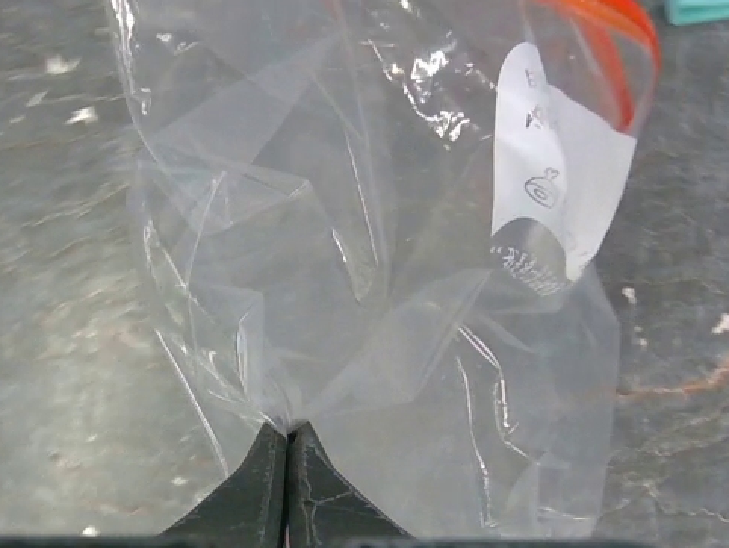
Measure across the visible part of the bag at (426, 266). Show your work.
Actual size: about 20.8 cm
Endpoints: (142, 266), (589, 266)
Apparent size = 589 - 142 = 447 px
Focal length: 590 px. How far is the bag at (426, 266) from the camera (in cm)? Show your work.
Depth = focal length * actual size / apparent size = 590 * 20.8 / 447 = 27.5 cm
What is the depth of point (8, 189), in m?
0.28
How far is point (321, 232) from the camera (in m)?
0.27
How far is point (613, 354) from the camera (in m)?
0.28
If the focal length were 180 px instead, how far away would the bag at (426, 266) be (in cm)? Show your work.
Depth = focal length * actual size / apparent size = 180 * 20.8 / 447 = 8.4 cm
